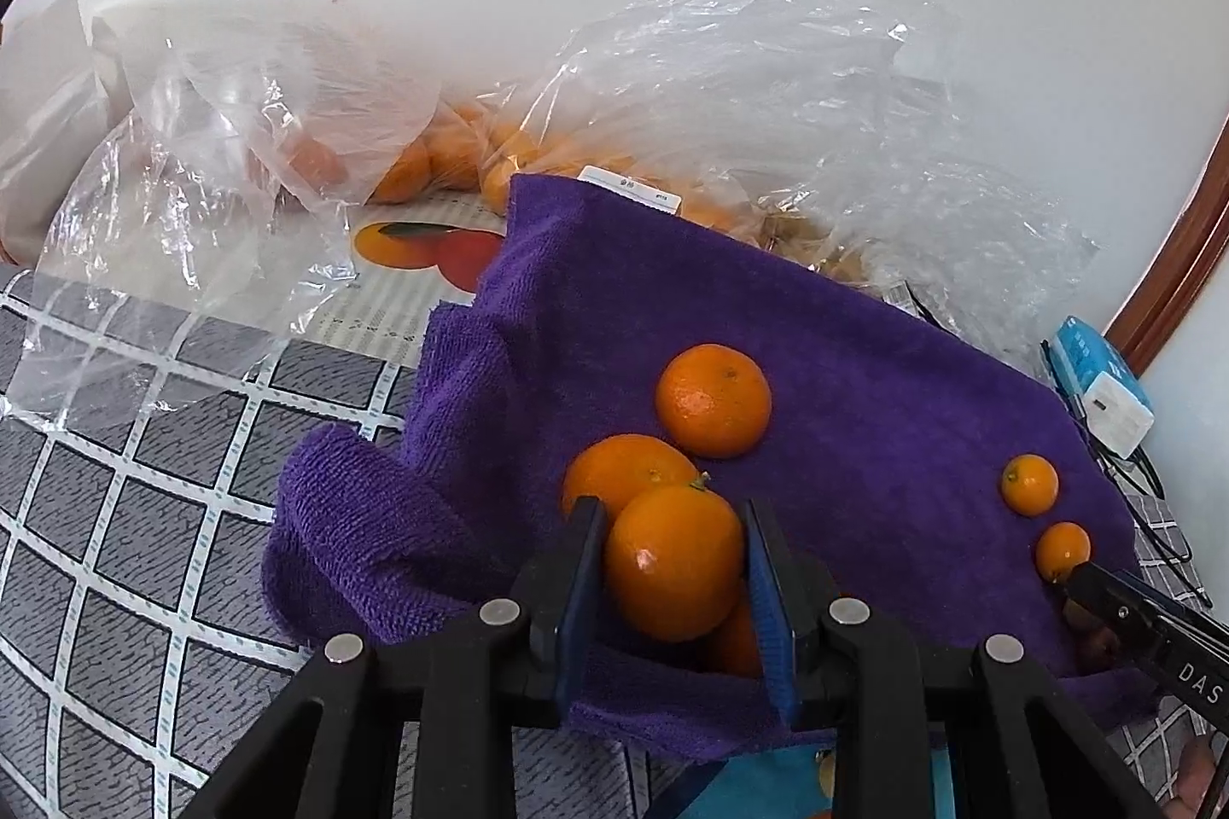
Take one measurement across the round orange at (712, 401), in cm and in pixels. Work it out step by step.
True size ≈ 4.0 cm
Edges: (658, 383), (768, 420)
Size in pixels = √((768 − 658)² + (420 − 383)²) = 116 px
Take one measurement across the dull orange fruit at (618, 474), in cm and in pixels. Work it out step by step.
True size ≈ 3.3 cm
Edges: (561, 503), (673, 448)
Size in pixels = √((673 − 561)² + (503 − 448)²) = 125 px
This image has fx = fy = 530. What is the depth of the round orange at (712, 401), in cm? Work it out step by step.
Depth = focal length × true size ÷ size in pixels = 530 × 4.0 ÷ 116 = 18.3 cm
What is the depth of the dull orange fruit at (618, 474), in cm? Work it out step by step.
Depth = focal length × true size ÷ size in pixels = 530 × 3.3 ÷ 125 = 14.0 cm
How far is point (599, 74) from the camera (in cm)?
26.1
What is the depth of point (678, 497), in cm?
11.1
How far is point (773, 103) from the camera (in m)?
0.29
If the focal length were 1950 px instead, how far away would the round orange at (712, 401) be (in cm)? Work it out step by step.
Depth = focal length × true size ÷ size in pixels = 1950 × 4.0 ÷ 116 = 67.2 cm
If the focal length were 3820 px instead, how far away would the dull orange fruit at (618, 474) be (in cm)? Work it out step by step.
Depth = focal length × true size ÷ size in pixels = 3820 × 3.3 ÷ 125 = 100.8 cm
